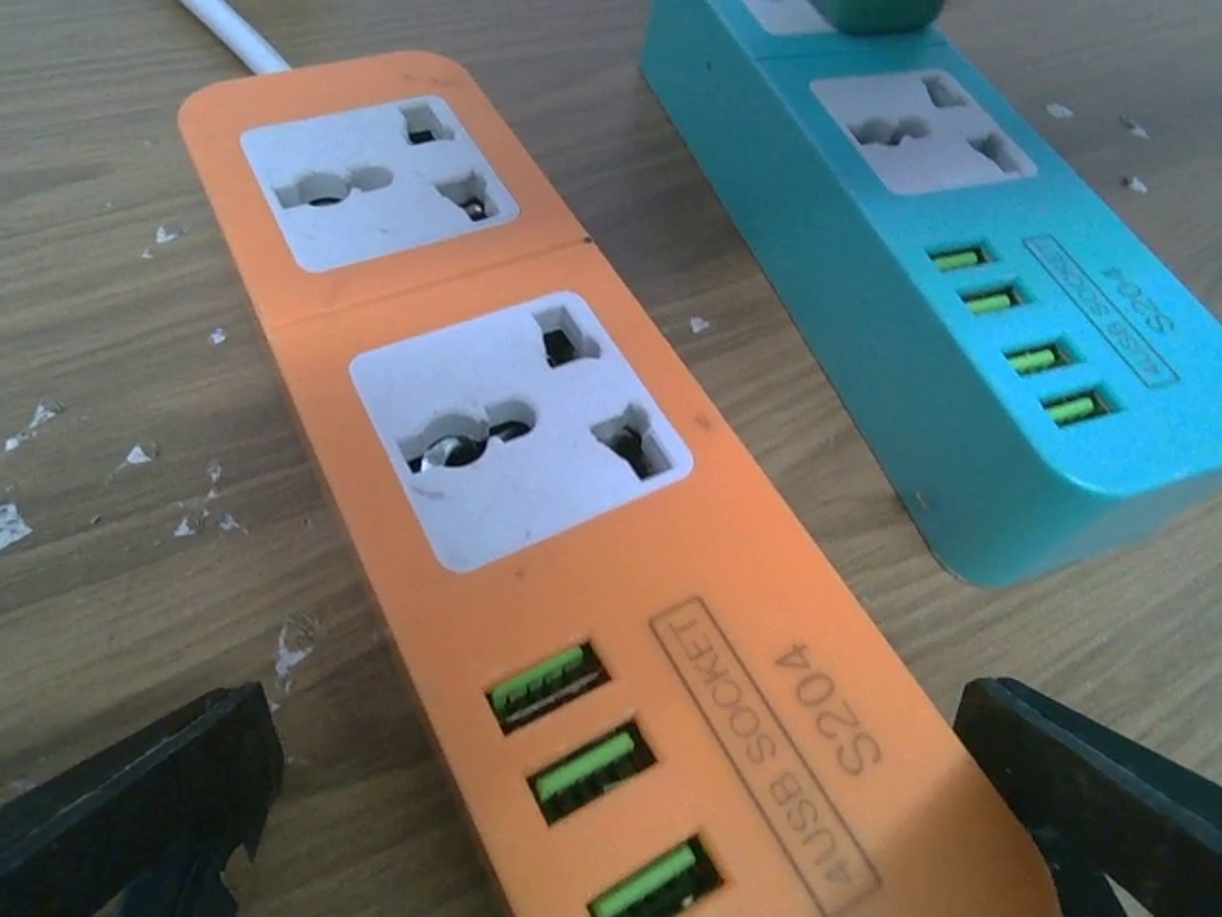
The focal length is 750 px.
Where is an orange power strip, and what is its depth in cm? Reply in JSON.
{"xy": [676, 721], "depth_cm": 7.6}
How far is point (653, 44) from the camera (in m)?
0.18
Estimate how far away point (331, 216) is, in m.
0.11
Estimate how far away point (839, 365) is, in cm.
14.0
